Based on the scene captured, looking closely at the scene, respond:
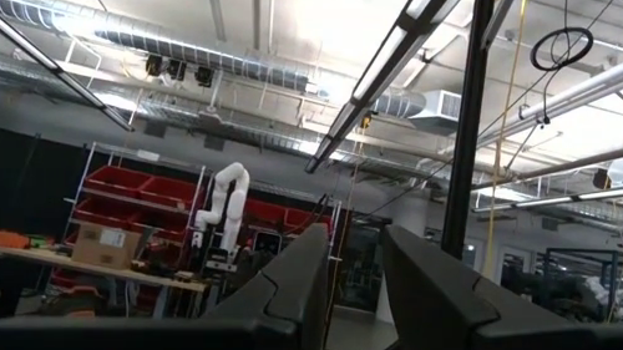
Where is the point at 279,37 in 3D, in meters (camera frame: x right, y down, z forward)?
(-0.298, -1.293, 3.823)

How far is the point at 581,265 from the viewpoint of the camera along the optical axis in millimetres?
5095

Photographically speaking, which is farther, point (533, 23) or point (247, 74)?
point (247, 74)

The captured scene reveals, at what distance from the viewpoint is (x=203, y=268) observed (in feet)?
9.051

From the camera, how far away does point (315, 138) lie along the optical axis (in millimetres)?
5128

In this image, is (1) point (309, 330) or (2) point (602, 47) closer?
(1) point (309, 330)

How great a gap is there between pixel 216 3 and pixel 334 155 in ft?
7.999

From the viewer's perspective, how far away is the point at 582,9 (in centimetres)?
270.2

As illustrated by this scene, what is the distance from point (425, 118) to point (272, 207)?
1893 mm

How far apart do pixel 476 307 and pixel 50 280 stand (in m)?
3.944

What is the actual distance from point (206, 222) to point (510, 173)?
4068mm

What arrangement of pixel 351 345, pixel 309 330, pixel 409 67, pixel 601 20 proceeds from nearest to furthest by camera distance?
pixel 309 330 < pixel 601 20 < pixel 409 67 < pixel 351 345

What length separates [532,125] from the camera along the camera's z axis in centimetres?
363.0

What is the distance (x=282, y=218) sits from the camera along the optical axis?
450.5 cm

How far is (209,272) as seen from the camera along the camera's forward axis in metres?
2.762

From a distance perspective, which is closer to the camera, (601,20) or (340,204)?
(601,20)

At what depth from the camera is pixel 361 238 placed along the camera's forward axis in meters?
5.515

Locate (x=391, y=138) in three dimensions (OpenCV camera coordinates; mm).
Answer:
(998, -448, 4985)

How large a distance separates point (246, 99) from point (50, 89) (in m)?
2.326

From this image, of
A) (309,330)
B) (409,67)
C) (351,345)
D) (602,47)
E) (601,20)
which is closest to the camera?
(309,330)

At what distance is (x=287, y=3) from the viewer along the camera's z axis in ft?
10.971

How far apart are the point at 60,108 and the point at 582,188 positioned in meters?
6.686

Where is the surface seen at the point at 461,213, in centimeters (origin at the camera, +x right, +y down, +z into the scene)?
(29.8, 7.7, 79.1)
